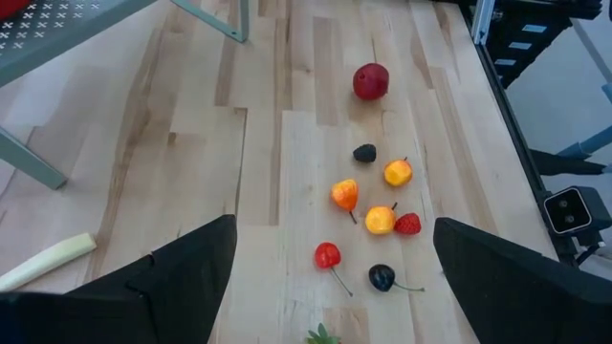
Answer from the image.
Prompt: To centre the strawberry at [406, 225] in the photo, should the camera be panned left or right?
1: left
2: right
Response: 2

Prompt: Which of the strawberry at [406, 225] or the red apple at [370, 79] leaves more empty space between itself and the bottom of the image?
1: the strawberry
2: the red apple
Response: 2

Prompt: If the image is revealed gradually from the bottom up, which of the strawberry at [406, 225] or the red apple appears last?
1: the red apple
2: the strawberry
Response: 1

